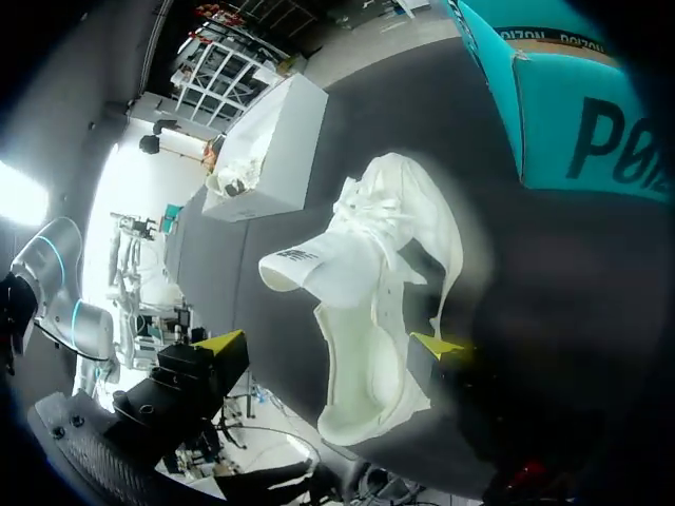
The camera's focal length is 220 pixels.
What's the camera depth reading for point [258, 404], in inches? Depth: 69.0 in.
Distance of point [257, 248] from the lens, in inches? 19.2 in from the camera.
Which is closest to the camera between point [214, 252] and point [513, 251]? Point [513, 251] is closer.
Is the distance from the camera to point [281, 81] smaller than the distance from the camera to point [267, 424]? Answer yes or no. no
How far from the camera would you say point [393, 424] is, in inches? Maybe 5.7 in.
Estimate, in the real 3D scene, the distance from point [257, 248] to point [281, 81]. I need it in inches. Best guess: 131.9 in.
